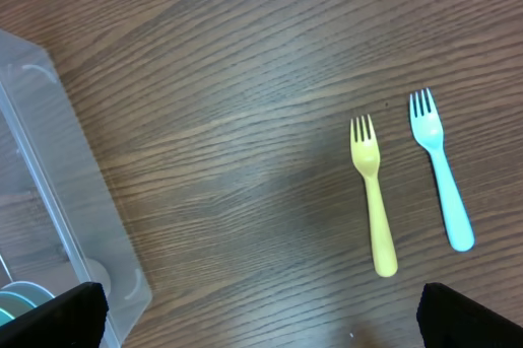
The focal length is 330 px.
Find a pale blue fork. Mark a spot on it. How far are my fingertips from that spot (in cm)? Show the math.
Where the fingertips would meet: pixel (256, 302), depth ≈ 9.5 cm
Pale blue fork: pixel (423, 113), depth ≈ 29.9 cm
Ahead = object depth - fingertip depth = 29.9 - 9.5 = 20.4 cm
Right of the fingertips ≈ 15.2 cm
Down from the fingertips ≈ -9.7 cm
Distance = √(ahead² + right² + down²) = √(20.4² + 15.2² + (-9.7)²) = 27.2 cm
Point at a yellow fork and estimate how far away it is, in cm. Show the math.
Position in the image: (365, 148)
Edge pixels: (359, 117), (386, 276)
Apparent size = √((386 - 359)² + (276 - 117)²) = 161 px
Actual size ≈ 15.8 cm
Depth = focal length · actual size / apparent size = 330 · 15.8 / 161 = 32.4 cm
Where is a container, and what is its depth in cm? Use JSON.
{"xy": [28, 224], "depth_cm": 37.2}
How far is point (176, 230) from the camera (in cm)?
35.2
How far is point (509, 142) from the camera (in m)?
0.30
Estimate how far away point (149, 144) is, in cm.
34.1
